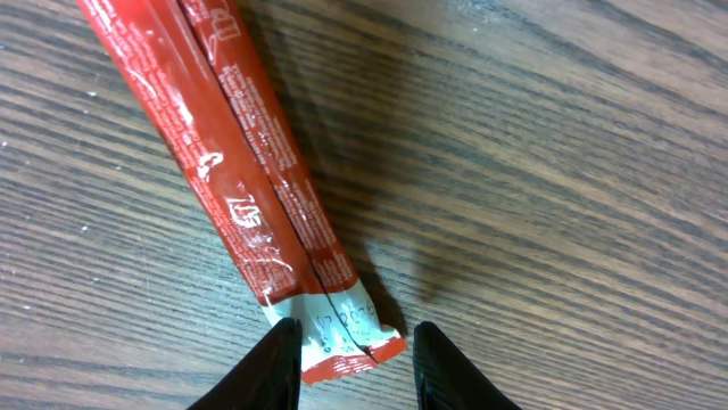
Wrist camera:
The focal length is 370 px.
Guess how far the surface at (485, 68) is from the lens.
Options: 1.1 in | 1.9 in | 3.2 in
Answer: 3.2 in
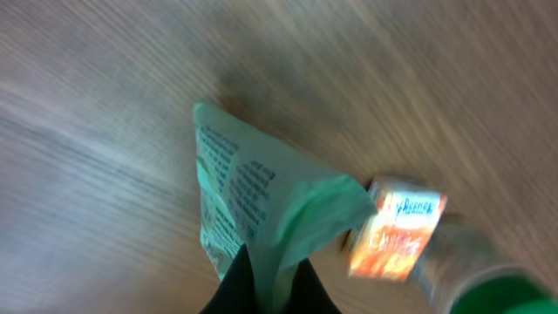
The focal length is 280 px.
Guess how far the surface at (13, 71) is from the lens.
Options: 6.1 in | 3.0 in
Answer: 6.1 in
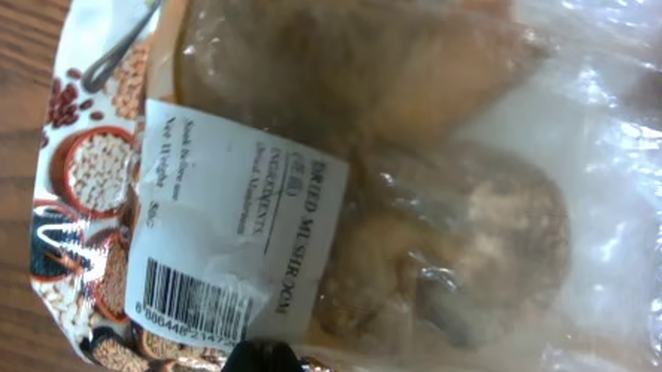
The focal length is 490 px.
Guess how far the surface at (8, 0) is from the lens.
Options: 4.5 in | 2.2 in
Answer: 4.5 in
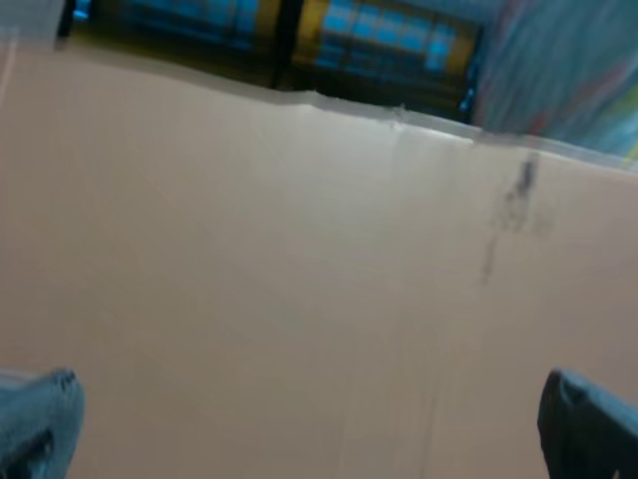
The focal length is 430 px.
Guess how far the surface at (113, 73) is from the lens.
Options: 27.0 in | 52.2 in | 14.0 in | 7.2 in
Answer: 27.0 in
